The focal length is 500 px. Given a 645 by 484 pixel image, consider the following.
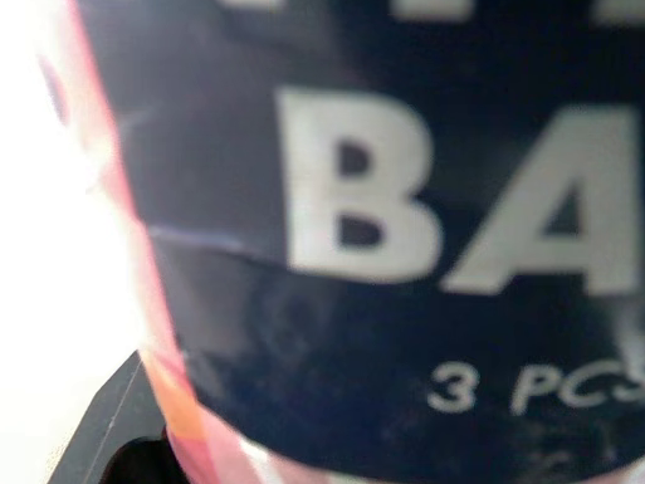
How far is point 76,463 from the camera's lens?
59 mm

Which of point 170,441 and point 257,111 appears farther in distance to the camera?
point 170,441

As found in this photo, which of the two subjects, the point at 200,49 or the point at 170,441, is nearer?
the point at 200,49

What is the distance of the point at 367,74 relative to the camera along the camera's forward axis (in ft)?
0.114

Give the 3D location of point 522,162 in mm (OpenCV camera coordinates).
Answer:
(15, -6, 36)

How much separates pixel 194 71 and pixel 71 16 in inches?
0.48

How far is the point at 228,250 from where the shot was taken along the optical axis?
0.151ft

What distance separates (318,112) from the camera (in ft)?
0.119

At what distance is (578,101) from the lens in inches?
1.33

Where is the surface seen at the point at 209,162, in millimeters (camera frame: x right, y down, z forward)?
(-9, -7, 42)

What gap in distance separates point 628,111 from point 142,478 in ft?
0.215

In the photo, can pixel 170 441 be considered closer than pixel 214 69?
No

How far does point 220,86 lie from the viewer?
3.8 centimetres

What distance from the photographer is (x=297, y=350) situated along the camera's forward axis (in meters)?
0.049

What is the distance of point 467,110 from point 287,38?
0.014 metres

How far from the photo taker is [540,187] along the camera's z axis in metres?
0.037

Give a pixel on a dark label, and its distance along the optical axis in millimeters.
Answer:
[423, 223], 40 millimeters
